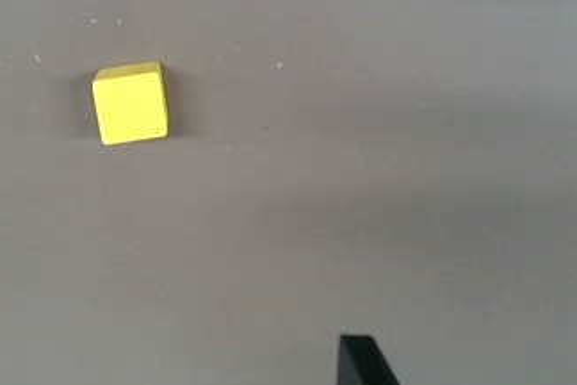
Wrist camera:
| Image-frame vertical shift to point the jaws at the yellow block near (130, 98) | Up |
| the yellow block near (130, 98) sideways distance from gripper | 2.8 cm left |
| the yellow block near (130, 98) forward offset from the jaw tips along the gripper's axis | 34.8 cm |
